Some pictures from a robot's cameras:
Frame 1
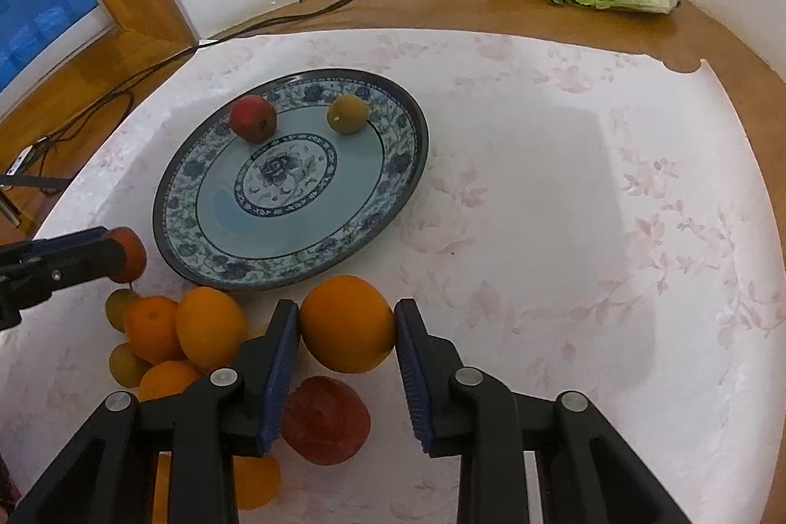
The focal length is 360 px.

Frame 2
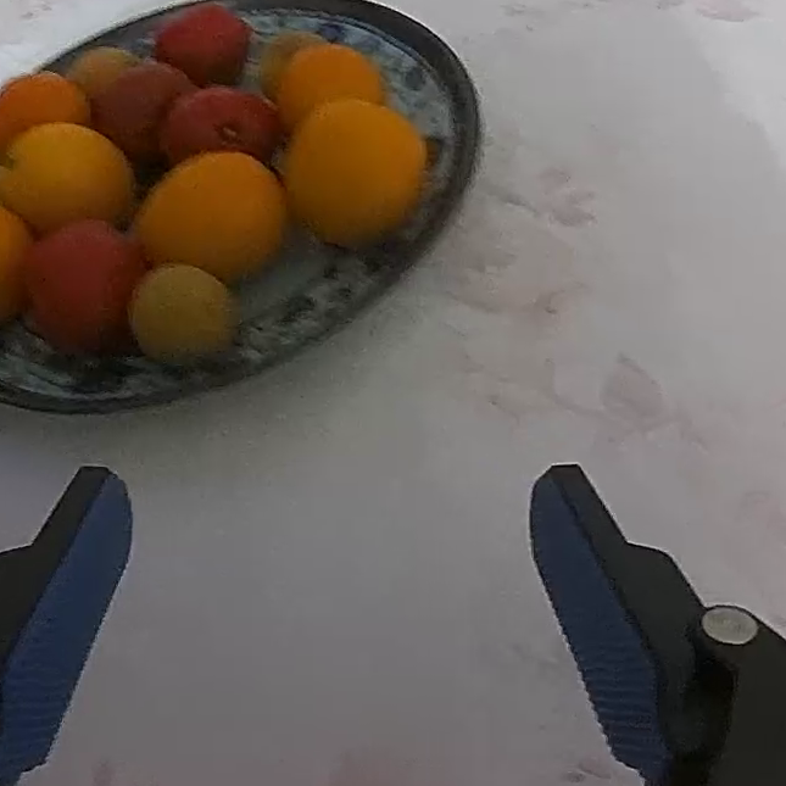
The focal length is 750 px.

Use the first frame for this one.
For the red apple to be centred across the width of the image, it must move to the right.
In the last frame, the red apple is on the left.
